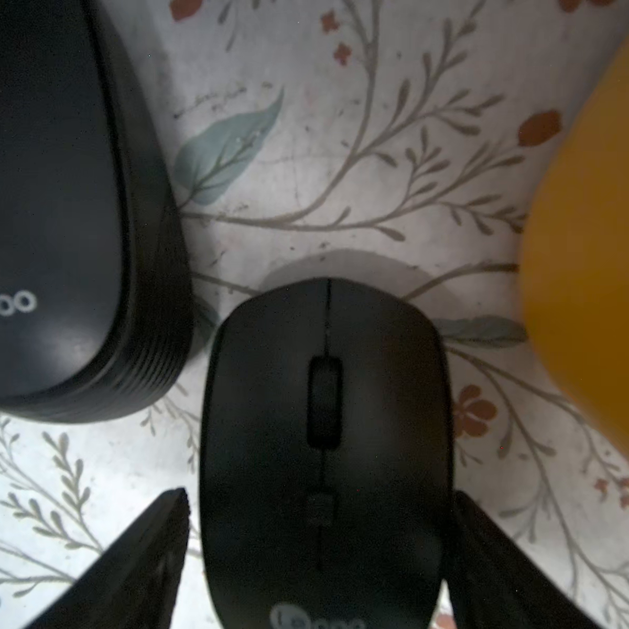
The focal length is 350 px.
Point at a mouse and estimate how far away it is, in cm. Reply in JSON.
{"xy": [326, 446], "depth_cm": 7.7}
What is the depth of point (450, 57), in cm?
7.9
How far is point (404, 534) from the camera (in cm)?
7.7
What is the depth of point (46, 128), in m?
0.07
